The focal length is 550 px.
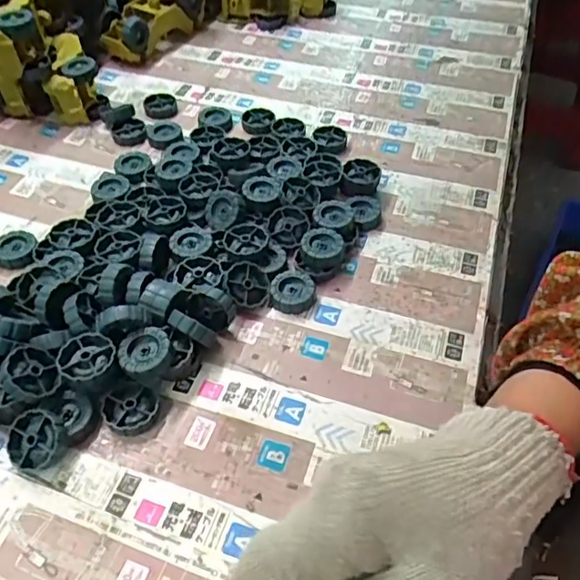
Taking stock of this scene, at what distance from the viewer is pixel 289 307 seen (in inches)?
17.93

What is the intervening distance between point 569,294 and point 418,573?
20.8cm

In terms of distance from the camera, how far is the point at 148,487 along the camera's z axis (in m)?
0.363

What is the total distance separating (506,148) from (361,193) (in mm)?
183

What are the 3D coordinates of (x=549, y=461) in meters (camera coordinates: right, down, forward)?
(0.118, 0.078, 0.248)

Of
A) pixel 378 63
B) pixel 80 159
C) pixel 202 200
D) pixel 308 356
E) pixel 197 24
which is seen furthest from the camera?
pixel 197 24

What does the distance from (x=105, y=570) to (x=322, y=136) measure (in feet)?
1.474

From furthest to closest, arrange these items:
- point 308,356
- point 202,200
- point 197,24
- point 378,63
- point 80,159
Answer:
point 197,24
point 378,63
point 80,159
point 202,200
point 308,356

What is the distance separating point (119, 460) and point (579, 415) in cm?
28.8

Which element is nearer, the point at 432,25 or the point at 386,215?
the point at 386,215

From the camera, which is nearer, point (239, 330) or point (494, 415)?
point (494, 415)

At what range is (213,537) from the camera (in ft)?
1.129

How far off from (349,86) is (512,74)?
0.201 metres

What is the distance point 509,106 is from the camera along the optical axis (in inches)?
24.84

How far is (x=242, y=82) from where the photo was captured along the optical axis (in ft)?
2.236

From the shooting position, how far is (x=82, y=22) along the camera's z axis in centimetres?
67.6

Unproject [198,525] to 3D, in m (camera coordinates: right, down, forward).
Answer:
(-0.059, 0.151, 0.349)

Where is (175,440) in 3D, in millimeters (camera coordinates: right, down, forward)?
(-81, 106, 387)

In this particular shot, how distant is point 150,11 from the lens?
0.719 metres

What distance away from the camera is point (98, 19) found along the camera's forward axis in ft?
2.284

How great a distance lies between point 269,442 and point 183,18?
23.93 inches

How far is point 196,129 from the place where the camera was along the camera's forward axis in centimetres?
61.2

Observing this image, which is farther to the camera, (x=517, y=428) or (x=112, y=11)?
(x=112, y=11)
